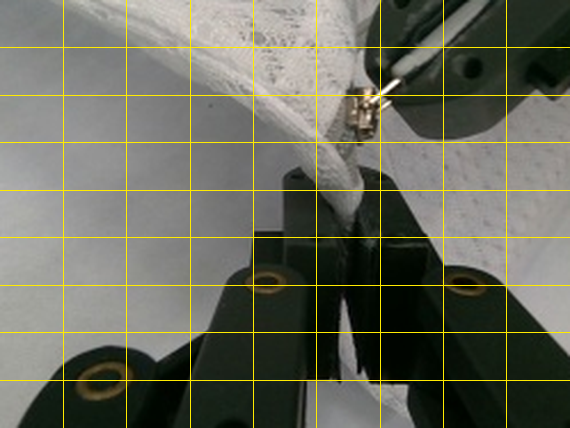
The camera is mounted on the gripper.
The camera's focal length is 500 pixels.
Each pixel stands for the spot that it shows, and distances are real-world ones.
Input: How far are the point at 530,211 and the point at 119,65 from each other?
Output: about 12.7 centimetres
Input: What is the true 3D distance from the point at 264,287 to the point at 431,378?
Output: about 2.6 centimetres
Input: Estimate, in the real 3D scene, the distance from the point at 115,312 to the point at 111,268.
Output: about 0.9 centimetres
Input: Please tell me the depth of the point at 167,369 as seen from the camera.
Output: about 6.2 centimetres
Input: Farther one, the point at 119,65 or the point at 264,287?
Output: the point at 119,65
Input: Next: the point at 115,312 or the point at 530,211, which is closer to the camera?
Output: the point at 115,312
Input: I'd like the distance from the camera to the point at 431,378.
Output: about 6.8 centimetres
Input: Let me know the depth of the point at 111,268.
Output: about 10.7 centimetres
